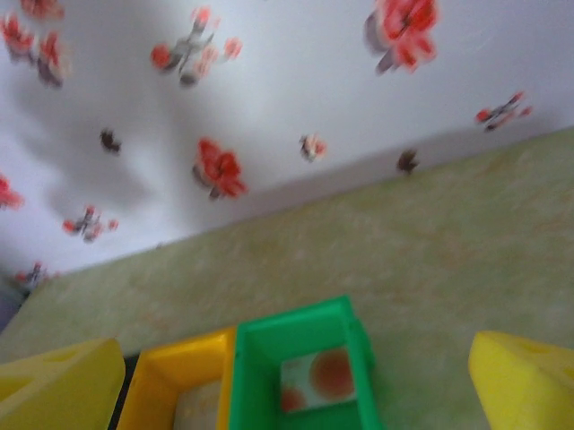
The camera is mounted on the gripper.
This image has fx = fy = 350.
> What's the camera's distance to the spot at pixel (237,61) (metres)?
0.458
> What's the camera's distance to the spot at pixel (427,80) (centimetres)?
45.8
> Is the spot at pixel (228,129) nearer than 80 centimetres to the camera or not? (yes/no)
yes
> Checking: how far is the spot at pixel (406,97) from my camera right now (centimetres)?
47.4
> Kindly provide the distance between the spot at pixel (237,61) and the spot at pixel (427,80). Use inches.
9.9
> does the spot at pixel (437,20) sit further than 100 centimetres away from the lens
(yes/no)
no
